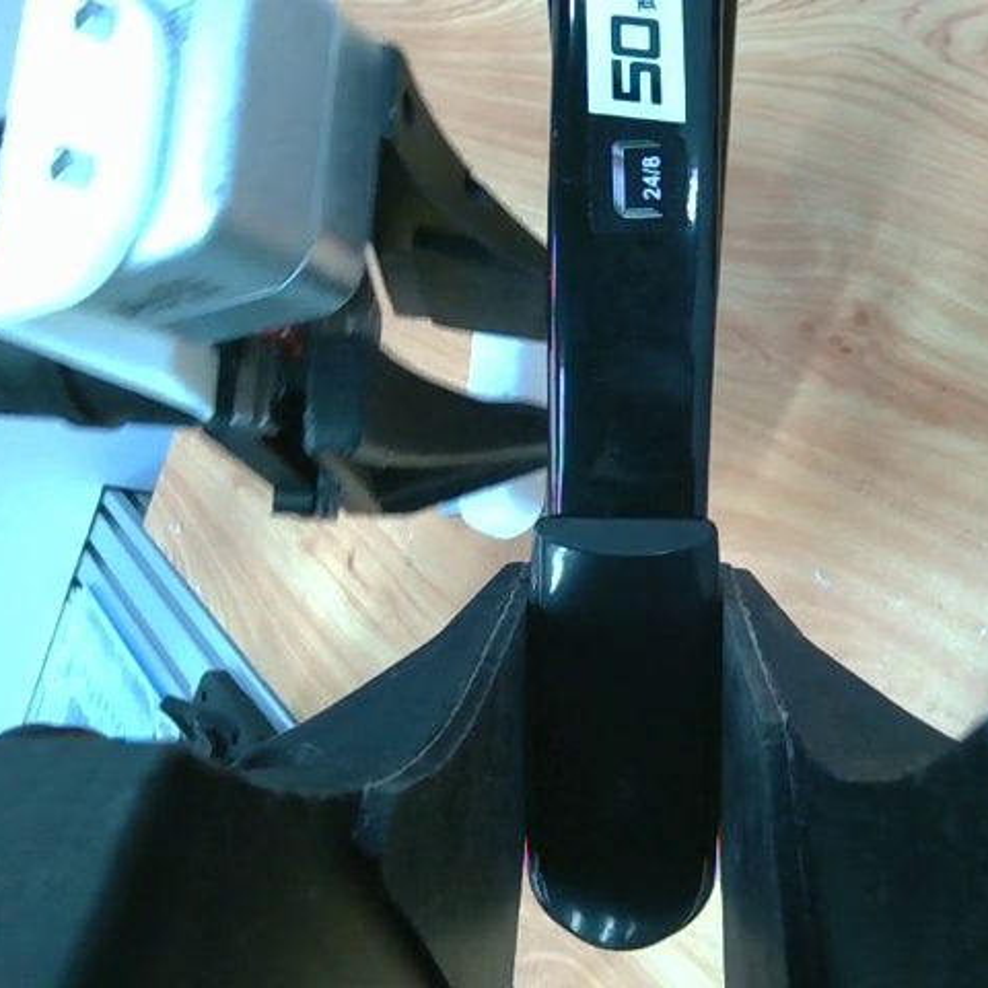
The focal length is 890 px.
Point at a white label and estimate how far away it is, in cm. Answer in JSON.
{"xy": [651, 56], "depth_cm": 11.8}
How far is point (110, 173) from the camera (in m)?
0.117
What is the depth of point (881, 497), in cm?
27.4
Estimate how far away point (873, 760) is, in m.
0.072
